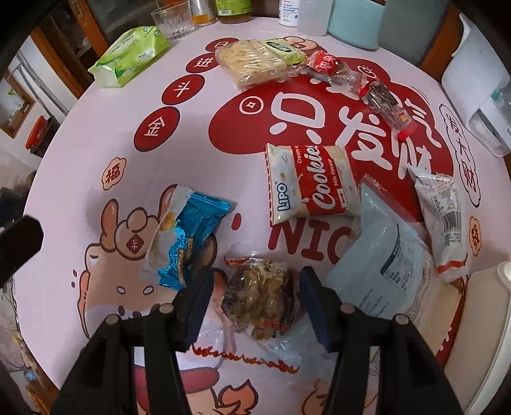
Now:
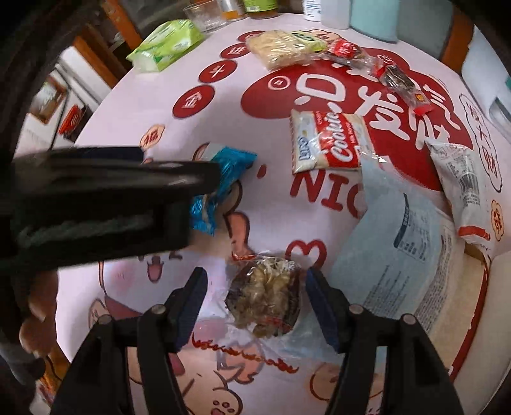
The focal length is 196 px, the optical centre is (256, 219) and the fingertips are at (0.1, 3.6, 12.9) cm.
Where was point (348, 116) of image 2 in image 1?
[330, 150]
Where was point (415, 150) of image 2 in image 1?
[397, 180]
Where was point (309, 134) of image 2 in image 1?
[288, 178]
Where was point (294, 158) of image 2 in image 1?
[271, 207]
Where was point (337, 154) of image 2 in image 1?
[319, 201]
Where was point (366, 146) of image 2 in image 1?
[349, 187]
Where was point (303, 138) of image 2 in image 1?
[282, 184]
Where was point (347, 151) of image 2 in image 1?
[330, 197]
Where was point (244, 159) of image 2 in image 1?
[217, 209]
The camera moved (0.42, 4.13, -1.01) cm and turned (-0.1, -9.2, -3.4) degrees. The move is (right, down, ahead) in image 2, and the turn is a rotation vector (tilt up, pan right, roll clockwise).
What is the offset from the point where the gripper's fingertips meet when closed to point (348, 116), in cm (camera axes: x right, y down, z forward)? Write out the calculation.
Match in image 1: (330, 150)
Lens distortion: too large to triangulate
Depth by eye ~ 15.0 cm
Right of the camera ~ 8.7 cm
Down from the camera ~ -9.7 cm
Offset = (right, down, depth) - fingertips = (8.7, -9.7, 15.0) - (0.1, 3.6, 12.9) = (8.6, -13.3, 2.1) cm
Between the fingers? no
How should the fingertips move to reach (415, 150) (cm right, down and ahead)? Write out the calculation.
Match in image 1: (397, 180)
Lens distortion: too large to triangulate
Depth by eye ~ 14.2 cm
Right of the camera ~ 16.4 cm
Down from the camera ~ -7.1 cm
Offset = (right, down, depth) - fingertips = (16.4, -7.1, 14.2) - (0.1, 3.6, 12.9) = (16.3, -10.7, 1.3) cm
Between the fingers? no
